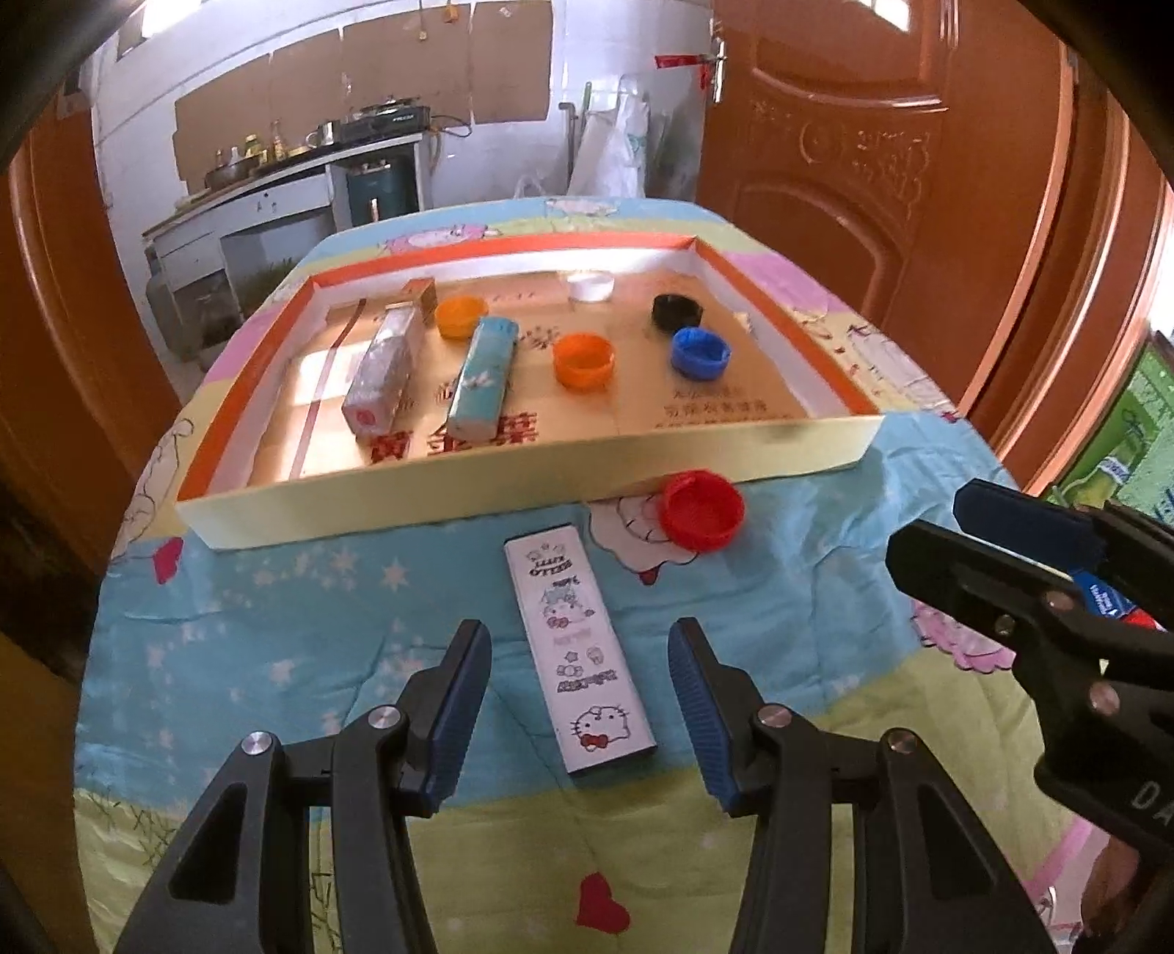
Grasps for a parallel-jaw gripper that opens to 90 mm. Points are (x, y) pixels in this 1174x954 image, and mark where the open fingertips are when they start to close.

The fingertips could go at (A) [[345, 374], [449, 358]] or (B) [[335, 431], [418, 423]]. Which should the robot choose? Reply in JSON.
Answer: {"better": "A", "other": "off_balance"}

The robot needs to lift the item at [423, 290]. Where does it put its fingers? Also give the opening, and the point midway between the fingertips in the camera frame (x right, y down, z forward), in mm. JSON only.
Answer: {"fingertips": [[353, 371], [444, 350]], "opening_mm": 52, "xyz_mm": [-99, -81, 216]}

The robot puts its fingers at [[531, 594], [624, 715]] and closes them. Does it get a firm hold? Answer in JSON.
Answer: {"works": false, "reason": "too_narrow"}

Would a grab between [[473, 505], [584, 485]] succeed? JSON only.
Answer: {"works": false, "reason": "misses"}

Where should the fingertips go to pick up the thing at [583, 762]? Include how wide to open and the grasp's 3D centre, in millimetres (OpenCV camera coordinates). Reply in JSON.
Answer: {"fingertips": [[495, 663], [644, 623]], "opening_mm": 47, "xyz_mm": [-3, 39, 132]}

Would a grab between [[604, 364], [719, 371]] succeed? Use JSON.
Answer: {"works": false, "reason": "finger_hits_object"}

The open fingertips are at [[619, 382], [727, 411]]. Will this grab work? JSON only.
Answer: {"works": false, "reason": "misses"}

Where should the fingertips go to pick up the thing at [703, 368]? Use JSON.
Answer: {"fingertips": [[649, 350], [745, 375]]}

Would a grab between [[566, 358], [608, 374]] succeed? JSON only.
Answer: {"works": false, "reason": "too_narrow"}

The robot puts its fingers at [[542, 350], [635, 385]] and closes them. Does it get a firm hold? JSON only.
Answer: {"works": true}

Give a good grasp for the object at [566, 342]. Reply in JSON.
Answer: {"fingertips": [[531, 368], [636, 372]]}

